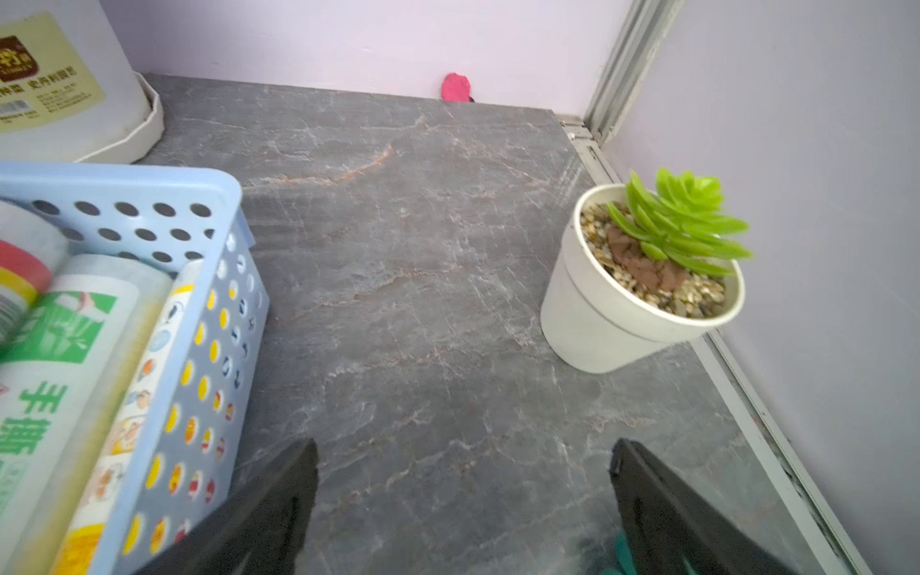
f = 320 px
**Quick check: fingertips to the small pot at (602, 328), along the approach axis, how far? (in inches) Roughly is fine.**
3 in in the pointing direction.

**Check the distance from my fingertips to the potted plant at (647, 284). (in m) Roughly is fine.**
Estimated at 0.13 m.

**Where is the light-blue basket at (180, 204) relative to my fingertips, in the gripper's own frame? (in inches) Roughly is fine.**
You'd move 5 in to the left, 2 in up and 3 in forward.

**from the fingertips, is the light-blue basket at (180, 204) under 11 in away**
Yes.

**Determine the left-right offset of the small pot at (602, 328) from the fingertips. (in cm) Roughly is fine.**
Best guess: 7 cm to the right.

